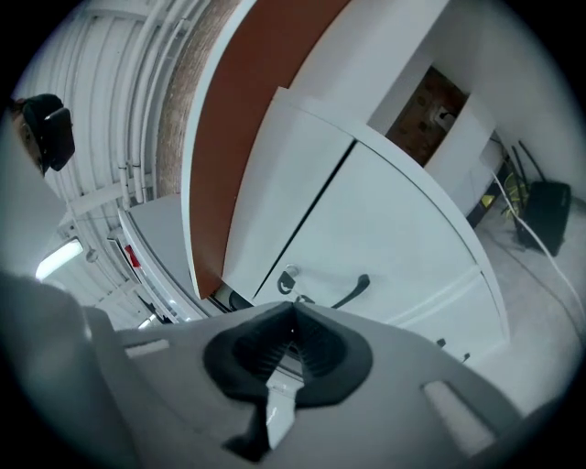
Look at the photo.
Operator: What depth would a depth sensor at the camera report for pixel [225, 292] (centimetres)? Tell me briefly.
Robot: The camera is 48.8 centimetres from pixel [225, 292].
Operator: How far does the camera sit from pixel [378, 256] (centimetres)? Tell me briefly.
Robot: It's about 11.9 centimetres away.
Operator: Can you tell how far pixel [402, 236] is from the camera (centimetres)? Tell me briefly.
Robot: Around 10.3 centimetres.
Operator: distance from pixel [179, 172] to pixel [422, 235] (centimetres)? Tell me briefly.
Robot: I'd say 160.3 centimetres.
Operator: Quick one: depth of pixel [322, 273] (centimetres)? Tell me briefly.
Robot: Its depth is about 15.5 centimetres.
